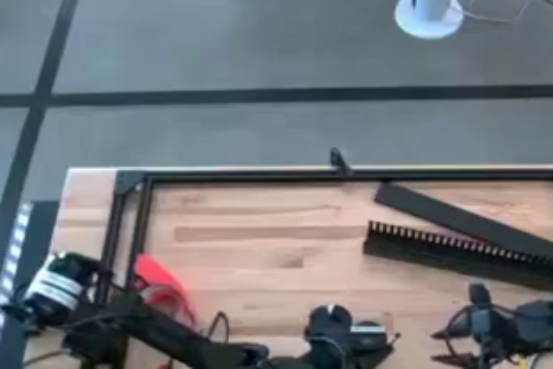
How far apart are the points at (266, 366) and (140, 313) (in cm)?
16.8
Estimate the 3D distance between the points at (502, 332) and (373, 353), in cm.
20.0
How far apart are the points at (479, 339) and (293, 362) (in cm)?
29.5
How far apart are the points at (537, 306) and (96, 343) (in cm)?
67.7
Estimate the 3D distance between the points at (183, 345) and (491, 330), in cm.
44.1
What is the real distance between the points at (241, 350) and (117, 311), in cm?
18.2
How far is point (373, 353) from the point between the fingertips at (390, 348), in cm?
2.9
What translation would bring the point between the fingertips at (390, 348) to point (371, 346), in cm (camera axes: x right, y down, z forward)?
-3.0, -0.5, -1.2
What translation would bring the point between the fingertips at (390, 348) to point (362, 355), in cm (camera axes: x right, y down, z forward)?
-4.4, 0.9, -1.3
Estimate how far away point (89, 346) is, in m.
0.886
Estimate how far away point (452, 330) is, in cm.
93.5
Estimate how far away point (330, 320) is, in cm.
85.1
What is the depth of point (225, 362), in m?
0.765
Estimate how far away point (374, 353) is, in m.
0.843
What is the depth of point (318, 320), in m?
0.852
